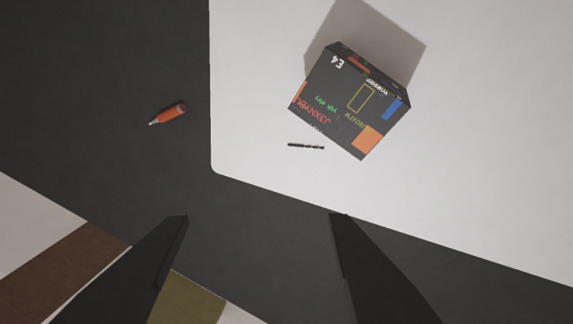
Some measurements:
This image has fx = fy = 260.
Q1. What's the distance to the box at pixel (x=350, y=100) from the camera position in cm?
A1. I'd estimate 28.0 cm.

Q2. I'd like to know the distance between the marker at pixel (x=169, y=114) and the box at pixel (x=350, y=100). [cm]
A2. My estimate is 32.6 cm.

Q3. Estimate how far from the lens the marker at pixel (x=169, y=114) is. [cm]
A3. Looks like 46.0 cm.

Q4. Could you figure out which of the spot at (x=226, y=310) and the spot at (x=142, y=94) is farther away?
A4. It would be the spot at (x=226, y=310).

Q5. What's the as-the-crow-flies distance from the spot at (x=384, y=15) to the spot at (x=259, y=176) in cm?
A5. The distance is about 30.8 cm.

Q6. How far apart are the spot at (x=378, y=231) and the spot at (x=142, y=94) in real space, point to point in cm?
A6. roughly 48.6 cm

